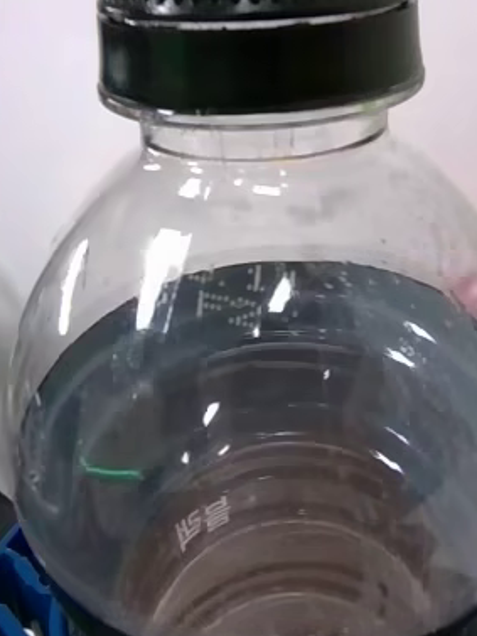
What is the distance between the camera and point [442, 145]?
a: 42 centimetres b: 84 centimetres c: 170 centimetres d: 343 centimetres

a

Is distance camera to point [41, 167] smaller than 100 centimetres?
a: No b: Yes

b

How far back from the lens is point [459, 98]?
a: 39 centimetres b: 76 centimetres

a

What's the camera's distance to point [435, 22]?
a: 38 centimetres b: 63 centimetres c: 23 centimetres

a

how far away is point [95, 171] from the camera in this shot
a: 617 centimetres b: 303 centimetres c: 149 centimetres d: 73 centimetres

d

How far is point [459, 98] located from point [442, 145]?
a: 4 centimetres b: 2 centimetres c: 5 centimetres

a

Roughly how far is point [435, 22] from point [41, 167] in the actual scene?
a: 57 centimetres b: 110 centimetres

a

